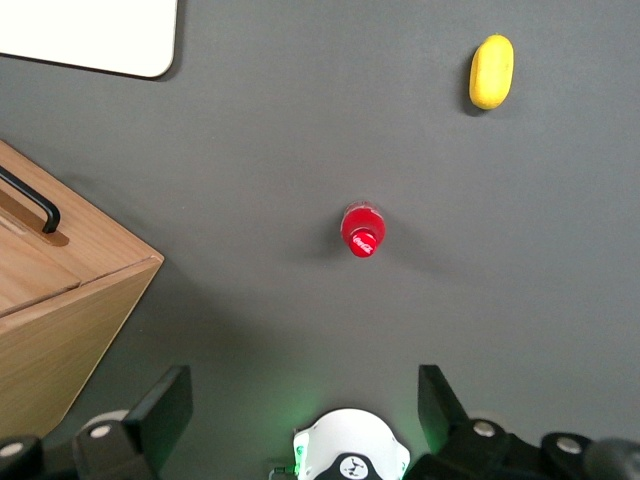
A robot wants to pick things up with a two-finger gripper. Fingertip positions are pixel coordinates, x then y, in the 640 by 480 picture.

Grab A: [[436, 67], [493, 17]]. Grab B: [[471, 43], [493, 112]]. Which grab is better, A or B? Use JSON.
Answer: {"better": "B", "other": "misses"}

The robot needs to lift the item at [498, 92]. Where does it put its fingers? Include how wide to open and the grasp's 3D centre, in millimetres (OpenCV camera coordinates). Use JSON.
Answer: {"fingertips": [[454, 71], [520, 75]], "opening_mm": 82, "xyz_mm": [206, -211, 485]}

